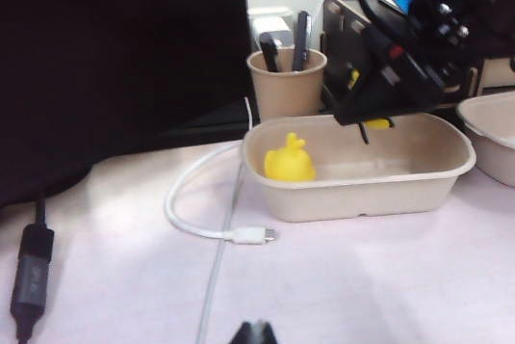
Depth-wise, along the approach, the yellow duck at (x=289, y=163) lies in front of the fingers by 0.230 metres.
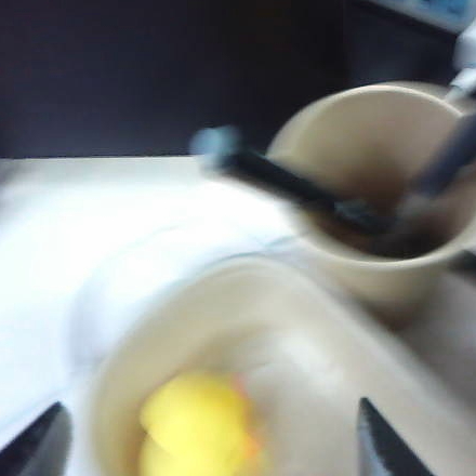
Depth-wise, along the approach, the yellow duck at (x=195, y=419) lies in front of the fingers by 0.051 metres.
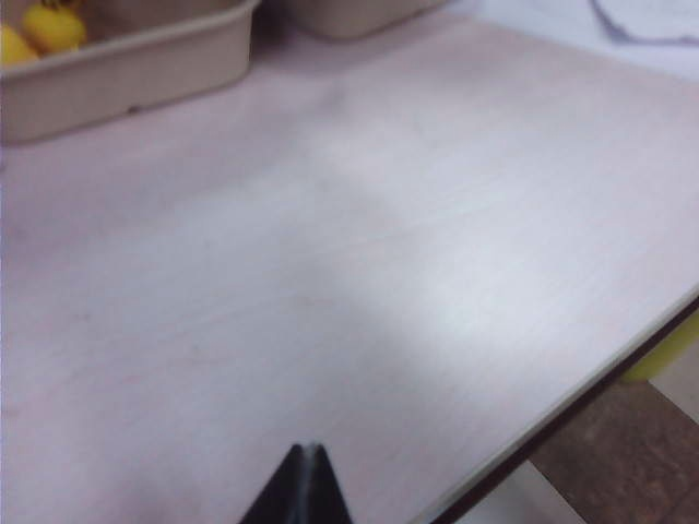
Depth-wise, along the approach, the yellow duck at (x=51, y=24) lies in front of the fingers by 0.231 metres.
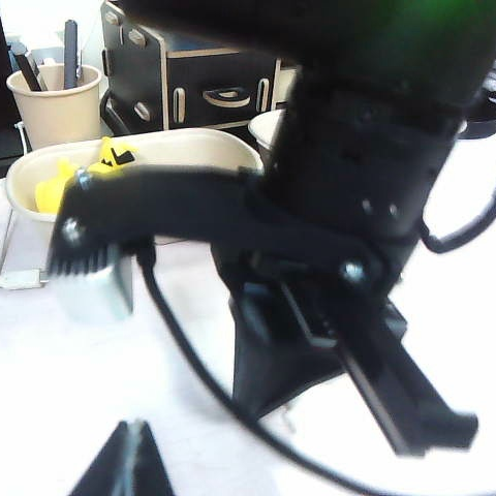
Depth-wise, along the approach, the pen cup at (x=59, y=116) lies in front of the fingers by 0.302 metres.
